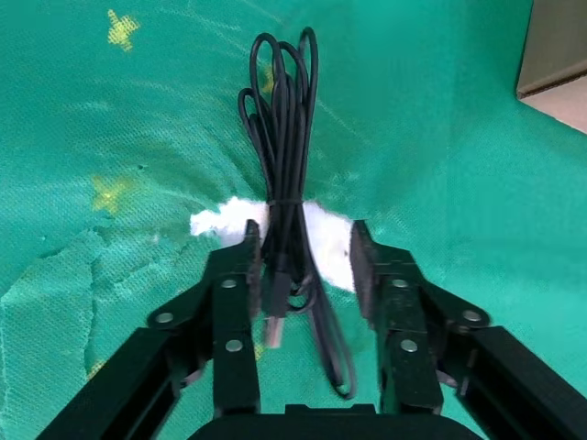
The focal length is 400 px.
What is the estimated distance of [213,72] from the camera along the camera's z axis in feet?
0.602

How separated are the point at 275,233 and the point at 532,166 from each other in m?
0.169

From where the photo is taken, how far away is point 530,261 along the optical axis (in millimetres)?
241

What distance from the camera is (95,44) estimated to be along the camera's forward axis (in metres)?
0.168

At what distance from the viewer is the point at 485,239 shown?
231 mm

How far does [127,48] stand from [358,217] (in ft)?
0.435

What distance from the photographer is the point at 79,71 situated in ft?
0.544

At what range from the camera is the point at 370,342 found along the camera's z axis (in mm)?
207

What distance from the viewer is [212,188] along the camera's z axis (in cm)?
18.2

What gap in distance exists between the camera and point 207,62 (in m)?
0.183

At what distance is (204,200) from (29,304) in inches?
3.27

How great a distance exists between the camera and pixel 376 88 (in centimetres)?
21.0

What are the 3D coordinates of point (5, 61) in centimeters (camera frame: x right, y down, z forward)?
(-11.7, -6.4, 15.8)

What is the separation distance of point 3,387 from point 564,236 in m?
0.305

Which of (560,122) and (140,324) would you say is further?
(560,122)

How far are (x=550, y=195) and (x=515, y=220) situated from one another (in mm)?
32

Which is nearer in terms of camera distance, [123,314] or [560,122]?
[123,314]

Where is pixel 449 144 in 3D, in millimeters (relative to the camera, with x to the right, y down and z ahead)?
(86, -42, 224)

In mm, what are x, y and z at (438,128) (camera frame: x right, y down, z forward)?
(79, -50, 222)

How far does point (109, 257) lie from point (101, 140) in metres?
0.050
